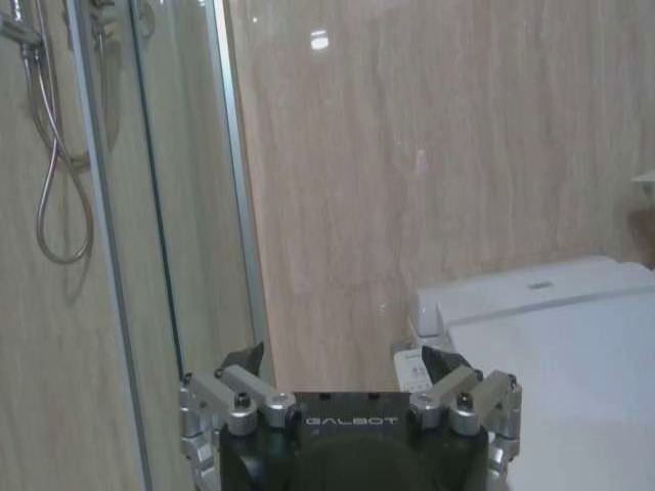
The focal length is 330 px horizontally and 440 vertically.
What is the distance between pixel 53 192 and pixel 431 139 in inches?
40.11

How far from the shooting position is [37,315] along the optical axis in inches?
35.86

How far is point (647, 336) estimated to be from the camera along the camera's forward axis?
0.497m

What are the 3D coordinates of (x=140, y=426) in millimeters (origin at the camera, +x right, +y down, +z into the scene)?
(-242, 170, 422)

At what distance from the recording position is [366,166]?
34.63 inches

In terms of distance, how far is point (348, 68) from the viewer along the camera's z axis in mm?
876

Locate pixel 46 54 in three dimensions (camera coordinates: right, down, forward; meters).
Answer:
(-0.724, -0.375, 0.846)

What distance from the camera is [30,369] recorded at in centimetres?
91.6

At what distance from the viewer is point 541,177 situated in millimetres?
840

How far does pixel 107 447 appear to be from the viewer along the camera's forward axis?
2.967 feet

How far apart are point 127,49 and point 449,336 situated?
2.137ft

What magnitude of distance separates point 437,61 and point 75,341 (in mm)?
1130

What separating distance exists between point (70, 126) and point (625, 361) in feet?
4.137

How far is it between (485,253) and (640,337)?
37.9cm

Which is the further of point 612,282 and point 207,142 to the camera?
point 207,142

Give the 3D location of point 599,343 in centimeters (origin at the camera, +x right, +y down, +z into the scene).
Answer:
(41.9, 10.9, 50.4)

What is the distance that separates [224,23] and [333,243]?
524 millimetres

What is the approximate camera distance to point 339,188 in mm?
886

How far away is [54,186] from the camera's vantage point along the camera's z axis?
88.8 centimetres

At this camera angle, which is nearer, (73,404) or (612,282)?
(612,282)
